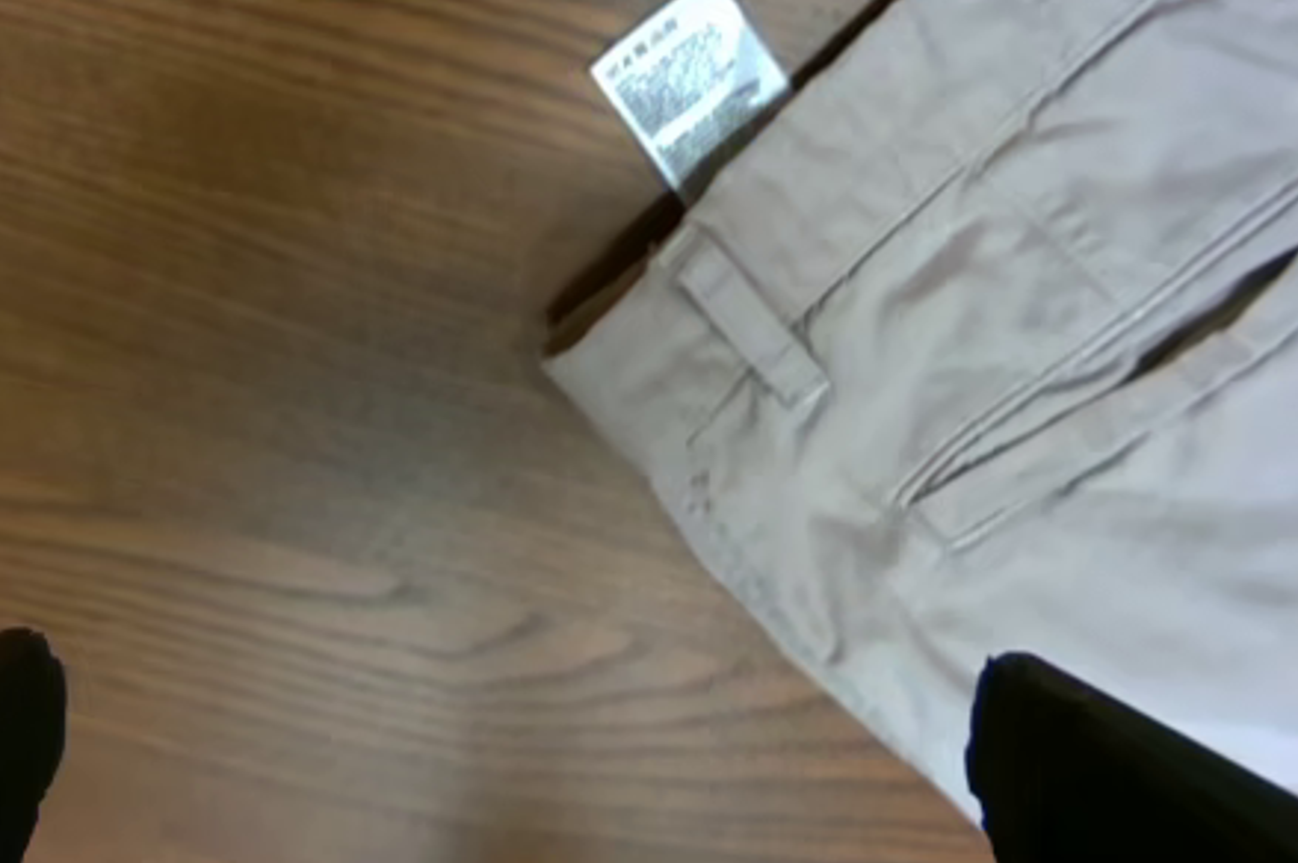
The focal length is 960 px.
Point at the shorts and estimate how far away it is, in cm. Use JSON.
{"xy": [1015, 373], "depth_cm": 24.7}
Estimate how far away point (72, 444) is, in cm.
26.6
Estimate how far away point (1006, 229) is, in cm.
23.6
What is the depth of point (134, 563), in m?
0.277
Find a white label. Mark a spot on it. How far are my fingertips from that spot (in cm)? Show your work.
Where the fingertips would meet: pixel (514, 688), depth: about 9.5 cm
White label: pixel (687, 78), depth: about 22.9 cm
Ahead = object depth - fingertip depth = 22.9 - 9.5 = 13.4 cm
Right of the fingertips: about 4.0 cm
Down from the fingertips: about -9.8 cm
Distance = sqrt(ahead^2 + right^2 + down^2) = sqrt(13.4^2 + 4.0^2 + (-9.8)^2) = 17.1 cm
